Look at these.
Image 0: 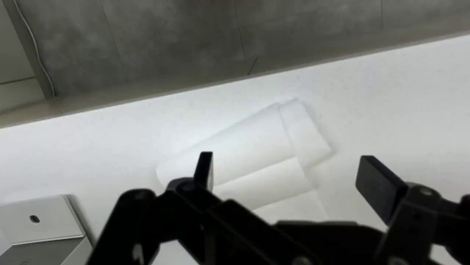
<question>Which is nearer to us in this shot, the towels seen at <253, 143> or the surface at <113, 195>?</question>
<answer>the towels seen at <253, 143></answer>
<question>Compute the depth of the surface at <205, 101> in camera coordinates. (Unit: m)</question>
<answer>roughly 0.437 m</answer>
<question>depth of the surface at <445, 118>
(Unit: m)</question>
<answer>roughly 0.409 m</answer>
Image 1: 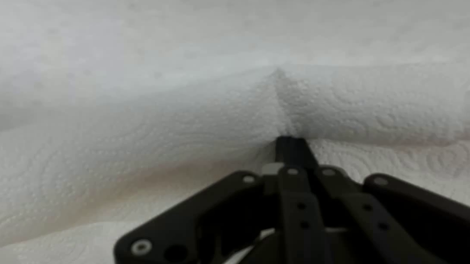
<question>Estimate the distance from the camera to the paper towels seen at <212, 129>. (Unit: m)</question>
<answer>roughly 0.153 m</answer>
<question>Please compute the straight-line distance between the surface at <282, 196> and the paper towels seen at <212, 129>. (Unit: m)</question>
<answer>roughly 0.060 m</answer>
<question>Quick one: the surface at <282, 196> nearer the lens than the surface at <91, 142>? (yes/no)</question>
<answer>yes</answer>
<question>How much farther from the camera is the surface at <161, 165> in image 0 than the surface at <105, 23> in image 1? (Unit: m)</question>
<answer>0.344 m</answer>
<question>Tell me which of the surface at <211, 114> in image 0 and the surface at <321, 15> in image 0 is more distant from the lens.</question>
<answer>the surface at <321, 15> in image 0</answer>
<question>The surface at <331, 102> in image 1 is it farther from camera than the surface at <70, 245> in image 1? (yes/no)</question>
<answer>no</answer>
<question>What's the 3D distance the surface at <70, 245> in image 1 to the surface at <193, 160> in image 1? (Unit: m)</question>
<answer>roughly 0.090 m</answer>
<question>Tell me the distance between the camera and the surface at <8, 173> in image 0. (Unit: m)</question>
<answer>roughly 0.528 m</answer>
